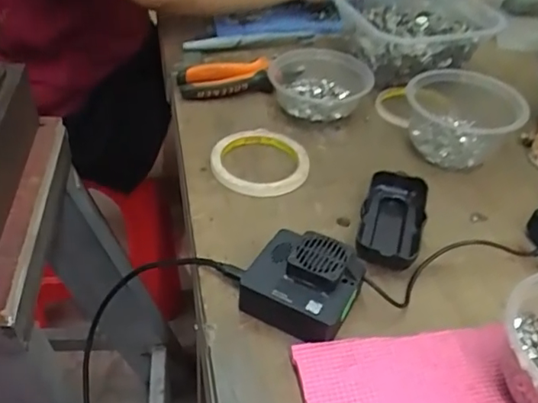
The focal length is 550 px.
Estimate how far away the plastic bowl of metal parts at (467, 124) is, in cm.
57.0
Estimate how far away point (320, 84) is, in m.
0.60
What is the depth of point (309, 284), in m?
0.40
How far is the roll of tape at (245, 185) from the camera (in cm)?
55.7
